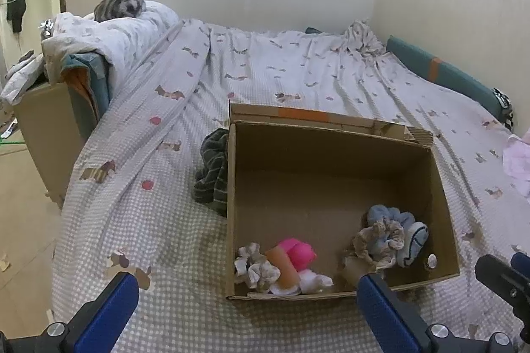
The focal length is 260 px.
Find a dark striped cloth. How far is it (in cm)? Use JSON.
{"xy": [212, 171], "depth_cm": 38.2}
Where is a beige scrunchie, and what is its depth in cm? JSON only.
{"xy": [378, 244], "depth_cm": 29.8}
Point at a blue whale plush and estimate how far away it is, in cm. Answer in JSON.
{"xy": [412, 237], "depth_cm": 29.2}
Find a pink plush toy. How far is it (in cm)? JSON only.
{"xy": [297, 252], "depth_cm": 29.7}
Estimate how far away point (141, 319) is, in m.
0.252
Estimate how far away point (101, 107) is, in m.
0.480
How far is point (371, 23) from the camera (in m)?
1.415
